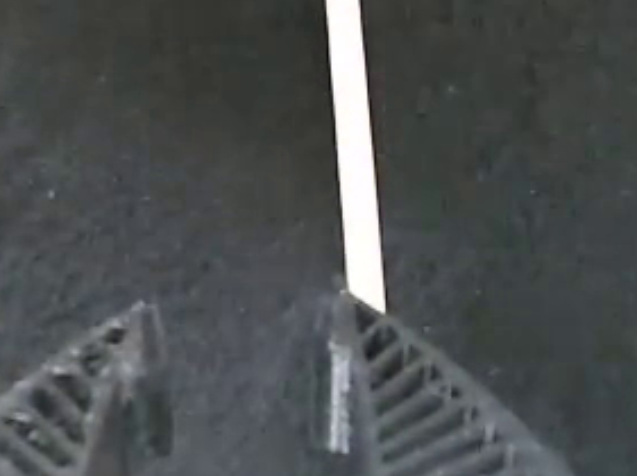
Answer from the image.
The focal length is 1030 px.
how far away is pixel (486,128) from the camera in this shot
Roughly 18.1 cm

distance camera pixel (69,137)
Roughly 17.3 cm

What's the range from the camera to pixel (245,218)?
Roughly 17.4 cm

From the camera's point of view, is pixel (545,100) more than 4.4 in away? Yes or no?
Yes

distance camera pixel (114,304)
Roughly 16.9 cm

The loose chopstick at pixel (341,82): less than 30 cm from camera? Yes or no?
Yes

